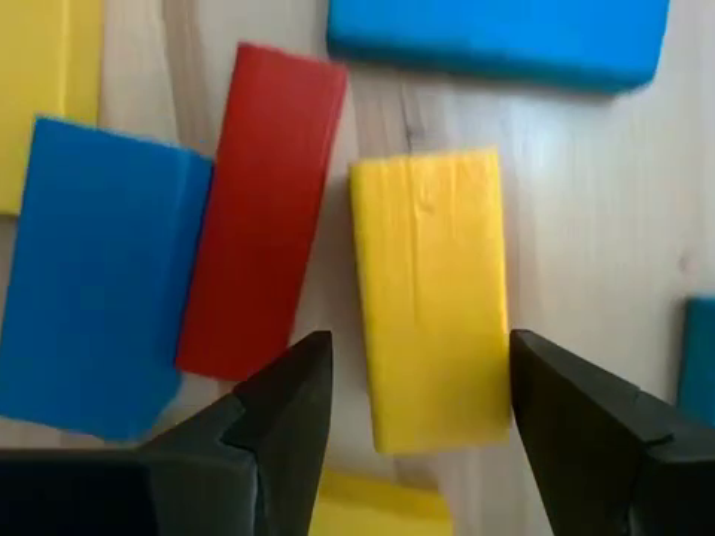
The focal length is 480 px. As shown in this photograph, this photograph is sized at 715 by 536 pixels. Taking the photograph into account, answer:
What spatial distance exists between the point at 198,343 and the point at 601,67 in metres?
0.109

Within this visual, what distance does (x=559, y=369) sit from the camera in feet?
0.269

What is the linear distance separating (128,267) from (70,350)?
2.0 cm

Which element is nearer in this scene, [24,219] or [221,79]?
[24,219]

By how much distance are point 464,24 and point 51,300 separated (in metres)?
0.101

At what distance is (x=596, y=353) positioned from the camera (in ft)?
0.424

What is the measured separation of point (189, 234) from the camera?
4.01 inches

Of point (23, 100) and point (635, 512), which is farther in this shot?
point (23, 100)

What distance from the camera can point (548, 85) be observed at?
11.6 centimetres

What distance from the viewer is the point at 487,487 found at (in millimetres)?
133

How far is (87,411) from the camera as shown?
0.321ft

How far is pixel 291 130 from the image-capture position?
0.346 feet

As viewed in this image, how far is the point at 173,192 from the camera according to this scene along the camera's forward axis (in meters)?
0.095

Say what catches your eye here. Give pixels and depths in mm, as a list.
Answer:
- red block (259,206): 107 mm
- blue block (91,279): 95 mm
- yellow block (429,295): 95 mm

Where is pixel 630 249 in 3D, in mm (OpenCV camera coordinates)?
(72, -5, 126)

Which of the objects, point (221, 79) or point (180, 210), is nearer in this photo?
point (180, 210)

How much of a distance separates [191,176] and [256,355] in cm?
4.2

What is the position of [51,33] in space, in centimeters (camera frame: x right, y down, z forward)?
(-6.4, -4.9, 10.3)
